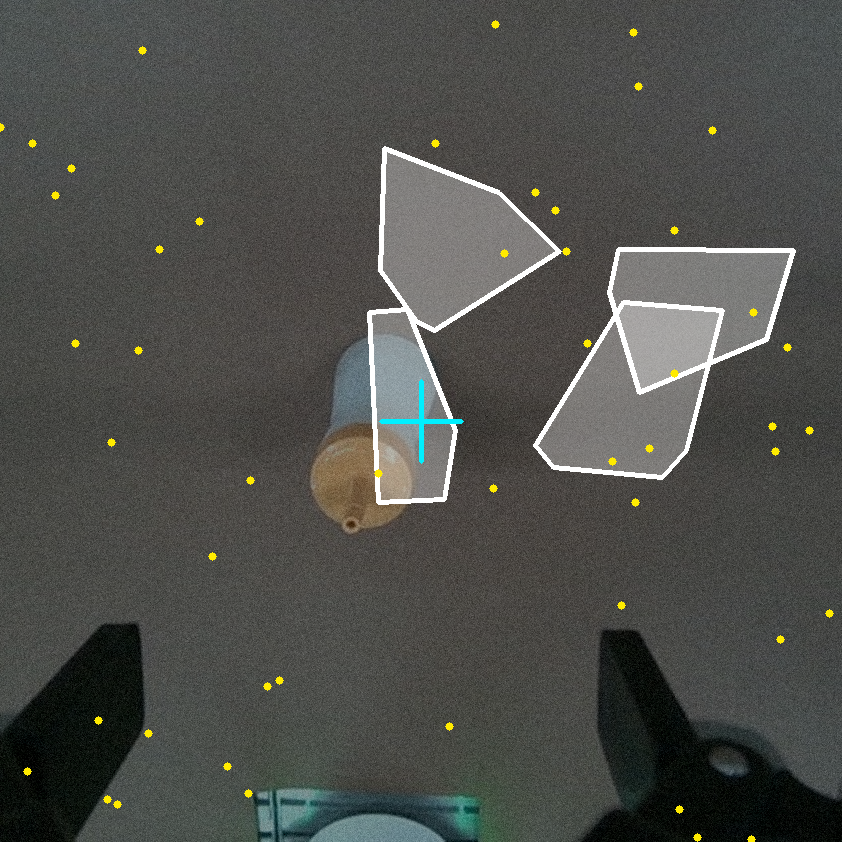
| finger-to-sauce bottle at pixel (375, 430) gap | 24.8 cm. |
